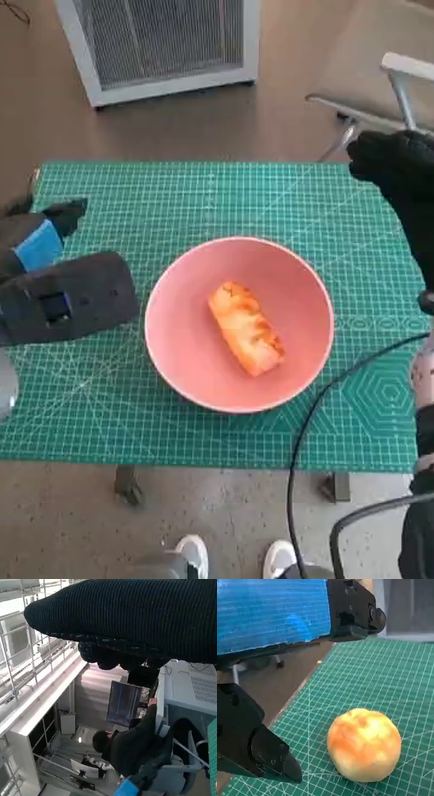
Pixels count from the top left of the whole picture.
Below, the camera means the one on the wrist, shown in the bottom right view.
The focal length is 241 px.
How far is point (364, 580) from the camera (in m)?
2.302
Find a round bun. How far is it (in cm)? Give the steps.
Pixel: (365, 744)
Endpoints: (326, 745), (401, 745)
Span in pixels = 401 - 326 = 75 px
True span: about 7.5 cm
Depth = focal length * true span / span in pixels = 241 * 7.5 / 75 = 24.1 cm
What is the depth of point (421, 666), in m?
0.357
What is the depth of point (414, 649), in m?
0.391
